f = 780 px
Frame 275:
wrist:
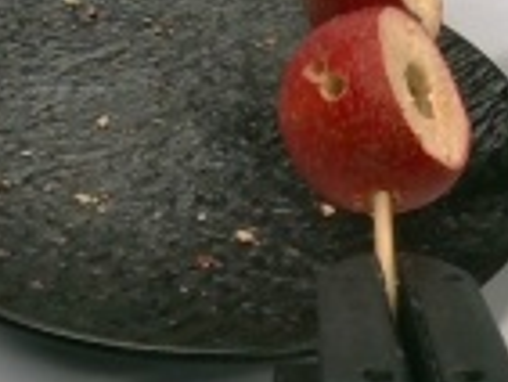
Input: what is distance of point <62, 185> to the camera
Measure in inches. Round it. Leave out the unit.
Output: 9
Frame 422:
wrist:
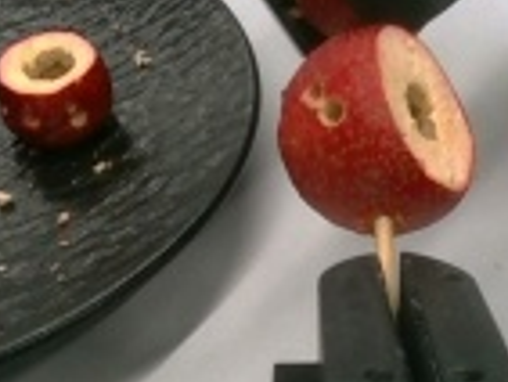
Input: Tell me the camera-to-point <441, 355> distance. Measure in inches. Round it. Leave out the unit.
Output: 3
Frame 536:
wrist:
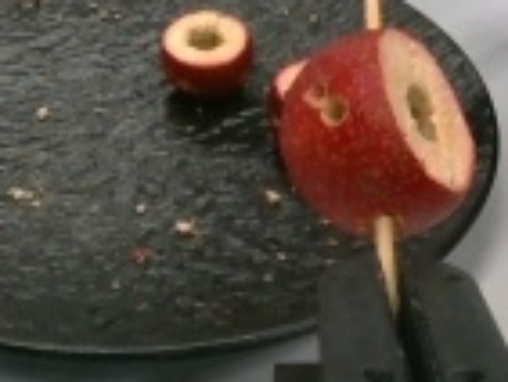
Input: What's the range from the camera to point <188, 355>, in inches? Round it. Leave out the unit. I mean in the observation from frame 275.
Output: 7
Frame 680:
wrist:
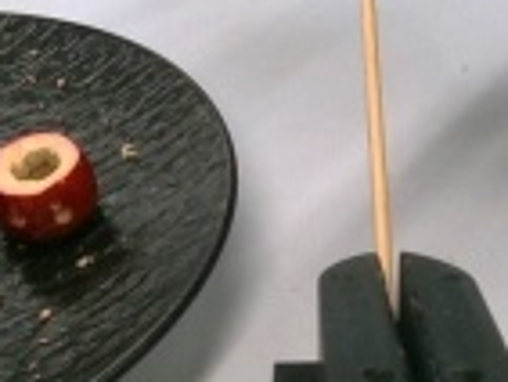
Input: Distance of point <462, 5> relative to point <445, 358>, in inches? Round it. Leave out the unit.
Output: 12
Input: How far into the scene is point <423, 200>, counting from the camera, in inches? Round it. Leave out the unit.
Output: 10
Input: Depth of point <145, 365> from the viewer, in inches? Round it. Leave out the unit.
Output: 8
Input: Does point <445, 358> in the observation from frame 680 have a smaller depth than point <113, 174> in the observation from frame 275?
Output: Yes.
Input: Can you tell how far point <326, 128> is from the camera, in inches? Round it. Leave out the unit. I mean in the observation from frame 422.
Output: 4
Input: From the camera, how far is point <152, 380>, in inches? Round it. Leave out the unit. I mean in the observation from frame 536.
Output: 7
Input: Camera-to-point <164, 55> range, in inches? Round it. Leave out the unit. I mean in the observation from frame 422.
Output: 9
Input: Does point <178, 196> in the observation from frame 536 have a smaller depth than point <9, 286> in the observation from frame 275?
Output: No.
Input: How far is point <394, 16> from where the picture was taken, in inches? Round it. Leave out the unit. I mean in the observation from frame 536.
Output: 11
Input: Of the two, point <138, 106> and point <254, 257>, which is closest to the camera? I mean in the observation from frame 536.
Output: point <254, 257>
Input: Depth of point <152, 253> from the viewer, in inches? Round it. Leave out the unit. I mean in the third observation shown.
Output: 8
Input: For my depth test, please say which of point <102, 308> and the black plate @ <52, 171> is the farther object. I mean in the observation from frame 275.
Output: black plate @ <52, 171>
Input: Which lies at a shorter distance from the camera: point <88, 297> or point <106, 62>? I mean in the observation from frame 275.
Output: point <88, 297>
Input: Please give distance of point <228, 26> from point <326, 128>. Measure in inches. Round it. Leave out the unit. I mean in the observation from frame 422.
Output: 6
